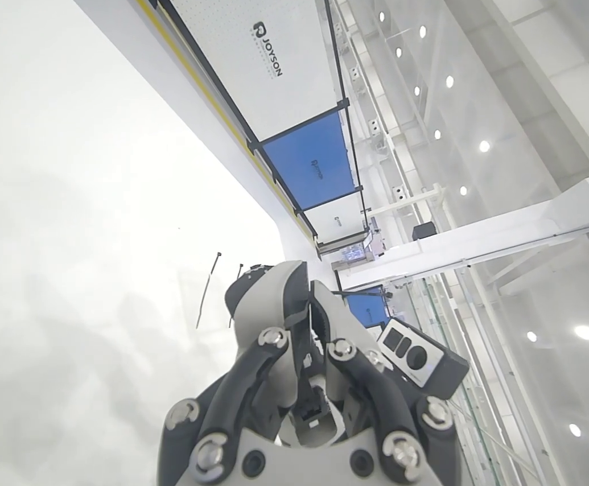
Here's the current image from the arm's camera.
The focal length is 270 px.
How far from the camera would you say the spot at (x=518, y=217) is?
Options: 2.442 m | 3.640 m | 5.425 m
2.442 m
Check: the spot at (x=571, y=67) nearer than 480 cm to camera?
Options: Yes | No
Yes
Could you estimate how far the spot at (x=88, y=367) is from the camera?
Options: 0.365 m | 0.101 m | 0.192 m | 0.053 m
0.192 m
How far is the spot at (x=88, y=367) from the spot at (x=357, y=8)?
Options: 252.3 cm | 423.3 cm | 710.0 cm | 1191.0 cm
710.0 cm
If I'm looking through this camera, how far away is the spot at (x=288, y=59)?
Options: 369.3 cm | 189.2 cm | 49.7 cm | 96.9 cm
189.2 cm
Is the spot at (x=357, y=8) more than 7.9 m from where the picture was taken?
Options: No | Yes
No
